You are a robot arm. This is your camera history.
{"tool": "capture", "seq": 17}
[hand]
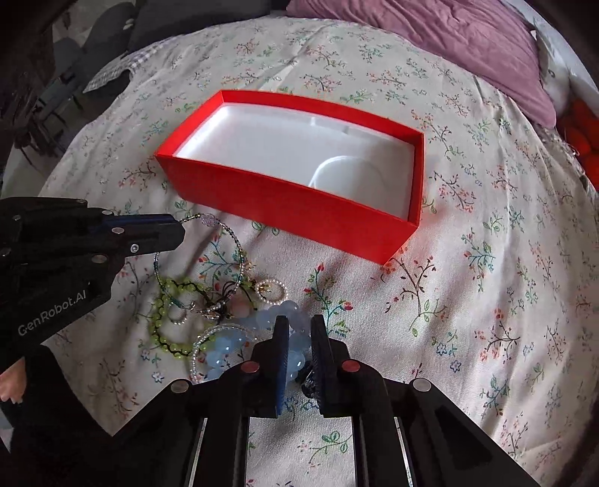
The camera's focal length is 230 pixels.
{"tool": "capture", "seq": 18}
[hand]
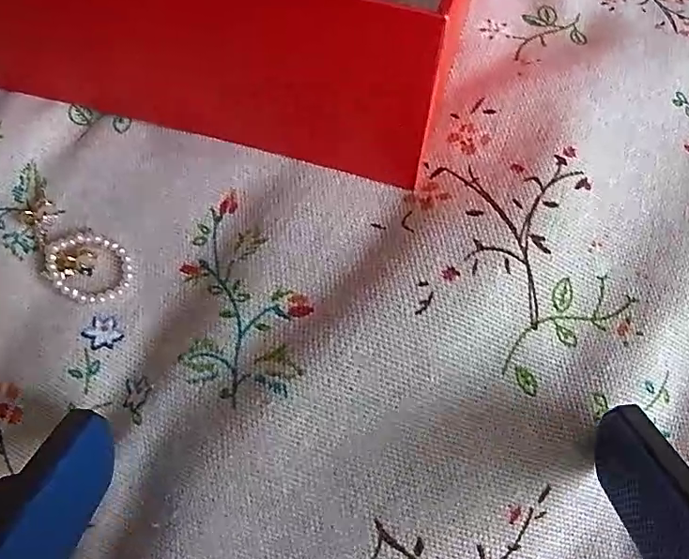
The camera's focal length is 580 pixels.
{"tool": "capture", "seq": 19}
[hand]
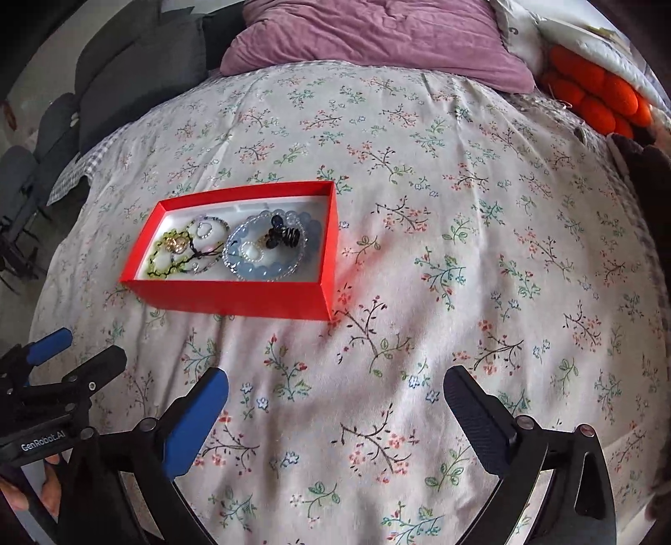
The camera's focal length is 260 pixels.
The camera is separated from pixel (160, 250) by 0.19 m.
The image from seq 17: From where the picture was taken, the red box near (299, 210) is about 0.14 m away.
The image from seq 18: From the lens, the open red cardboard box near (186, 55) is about 0.12 m away.
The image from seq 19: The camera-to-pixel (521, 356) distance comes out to 0.16 m.
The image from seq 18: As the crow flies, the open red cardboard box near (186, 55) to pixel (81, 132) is 0.05 m.
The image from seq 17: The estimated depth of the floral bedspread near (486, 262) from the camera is 0.16 m.
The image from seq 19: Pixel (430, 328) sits 0.18 m from the camera.
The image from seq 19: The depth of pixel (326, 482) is 0.14 m.
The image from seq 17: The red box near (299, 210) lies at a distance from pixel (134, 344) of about 0.16 m.
